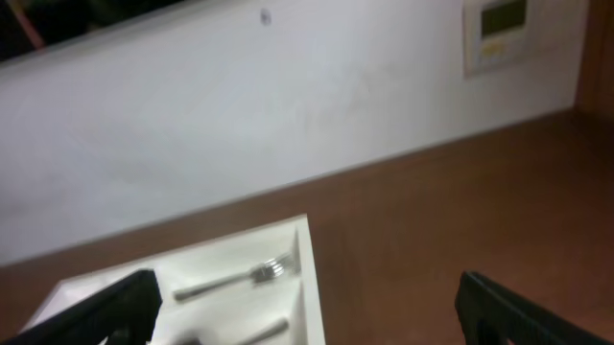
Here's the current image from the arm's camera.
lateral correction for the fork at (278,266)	left
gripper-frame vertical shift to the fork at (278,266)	down by 26 cm
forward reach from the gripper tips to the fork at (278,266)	31 cm
